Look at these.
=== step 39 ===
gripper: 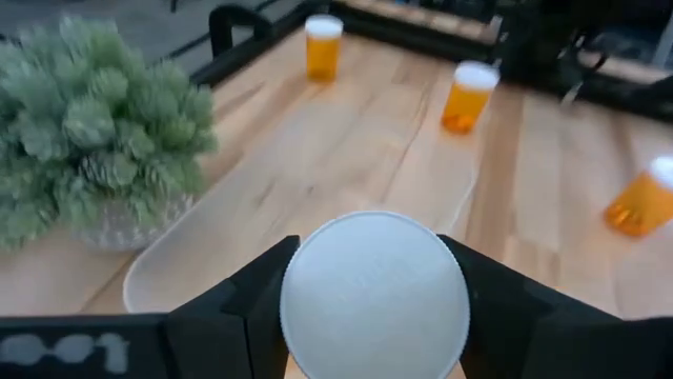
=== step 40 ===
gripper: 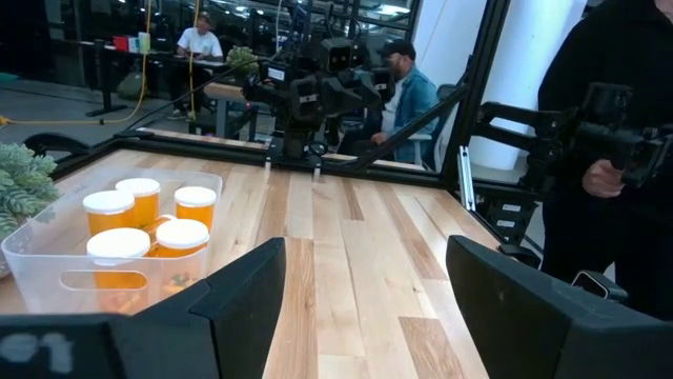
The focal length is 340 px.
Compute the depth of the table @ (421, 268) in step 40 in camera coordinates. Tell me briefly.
Maybe 46.3 cm.

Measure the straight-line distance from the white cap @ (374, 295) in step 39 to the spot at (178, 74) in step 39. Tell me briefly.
Estimated: 20.5 cm.

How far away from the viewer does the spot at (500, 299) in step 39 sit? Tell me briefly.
6.7 cm, roughly.

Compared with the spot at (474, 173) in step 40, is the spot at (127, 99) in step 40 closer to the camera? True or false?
False

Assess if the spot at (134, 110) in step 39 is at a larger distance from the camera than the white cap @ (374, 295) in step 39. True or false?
True

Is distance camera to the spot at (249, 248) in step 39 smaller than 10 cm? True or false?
False

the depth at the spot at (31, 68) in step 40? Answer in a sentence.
I'd say 371.1 cm.

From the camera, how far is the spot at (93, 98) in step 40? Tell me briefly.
Roughly 378.6 cm from the viewpoint.

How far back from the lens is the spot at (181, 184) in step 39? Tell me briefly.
Roughly 20.4 cm.

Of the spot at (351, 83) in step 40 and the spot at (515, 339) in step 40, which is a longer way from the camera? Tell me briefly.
The spot at (351, 83) in step 40.

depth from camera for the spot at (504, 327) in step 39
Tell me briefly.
Roughly 6.6 cm from the viewpoint.

